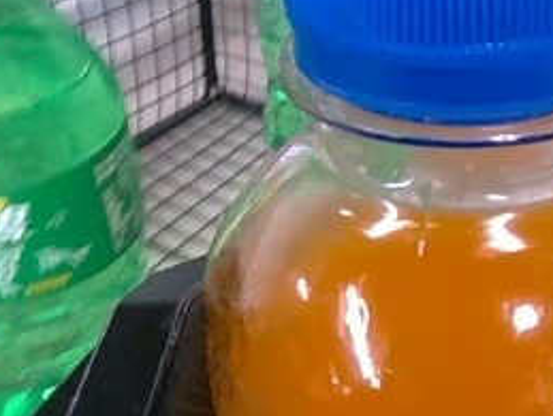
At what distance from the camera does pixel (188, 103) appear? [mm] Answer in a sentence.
The range from the camera to pixel (188, 103) is 440 millimeters.

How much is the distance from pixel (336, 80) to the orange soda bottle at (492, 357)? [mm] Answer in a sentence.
The actual distance between pixel (336, 80) and the orange soda bottle at (492, 357) is close to 25 millimeters.

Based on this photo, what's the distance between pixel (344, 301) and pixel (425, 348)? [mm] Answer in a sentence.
Measured point to point, pixel (344, 301) and pixel (425, 348) are 8 millimeters apart.

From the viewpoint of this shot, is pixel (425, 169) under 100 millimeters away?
yes

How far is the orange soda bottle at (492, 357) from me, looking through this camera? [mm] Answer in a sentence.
Looking through the camera, the orange soda bottle at (492, 357) is about 65 millimeters away.

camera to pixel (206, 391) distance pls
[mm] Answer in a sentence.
The estimated depth of pixel (206, 391) from the camera is 80 millimeters.

